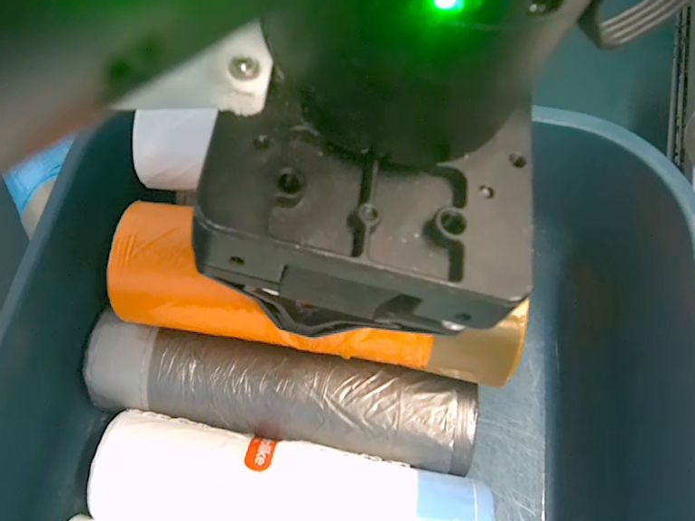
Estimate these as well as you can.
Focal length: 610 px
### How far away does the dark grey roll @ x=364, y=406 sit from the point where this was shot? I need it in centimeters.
Around 22.6 centimeters.

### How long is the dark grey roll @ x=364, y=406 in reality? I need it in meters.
It comes to about 0.152 meters.

